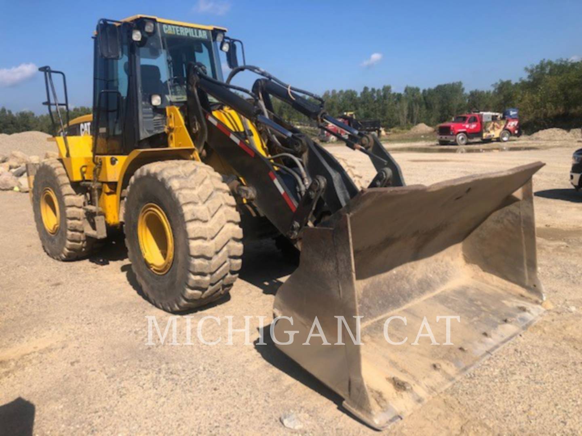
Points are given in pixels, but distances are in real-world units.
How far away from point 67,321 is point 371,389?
3.01 meters

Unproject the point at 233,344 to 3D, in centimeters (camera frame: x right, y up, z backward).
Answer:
(-47, -103, -391)

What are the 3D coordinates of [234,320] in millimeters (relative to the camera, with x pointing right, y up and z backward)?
(-510, -924, -4328)

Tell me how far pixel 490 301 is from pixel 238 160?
2568mm

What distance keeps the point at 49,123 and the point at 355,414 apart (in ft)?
170

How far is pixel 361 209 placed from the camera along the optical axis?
2875 mm

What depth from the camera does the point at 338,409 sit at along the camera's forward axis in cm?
297

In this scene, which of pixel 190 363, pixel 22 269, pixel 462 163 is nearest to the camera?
pixel 190 363

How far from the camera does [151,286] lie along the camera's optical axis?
458 centimetres

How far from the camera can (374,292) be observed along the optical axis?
12.7 feet

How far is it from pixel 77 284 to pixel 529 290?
15.6 ft

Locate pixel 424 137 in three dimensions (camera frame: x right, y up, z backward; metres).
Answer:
(13.42, 8.14, -48.41)

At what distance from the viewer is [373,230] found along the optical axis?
11.3 feet

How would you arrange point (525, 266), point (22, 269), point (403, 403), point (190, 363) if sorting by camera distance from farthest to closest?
point (22, 269) → point (525, 266) → point (190, 363) → point (403, 403)

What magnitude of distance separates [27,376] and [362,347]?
246 centimetres

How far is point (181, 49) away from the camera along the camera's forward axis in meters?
5.43

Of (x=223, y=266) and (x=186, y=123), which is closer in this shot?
(x=223, y=266)

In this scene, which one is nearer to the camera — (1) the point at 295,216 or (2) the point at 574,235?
(1) the point at 295,216

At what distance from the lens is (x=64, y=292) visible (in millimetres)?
5305

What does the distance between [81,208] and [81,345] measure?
8.49 ft

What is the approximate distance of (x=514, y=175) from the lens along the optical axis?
4008 millimetres

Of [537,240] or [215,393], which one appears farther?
[537,240]

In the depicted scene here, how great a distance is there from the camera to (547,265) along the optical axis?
5547mm
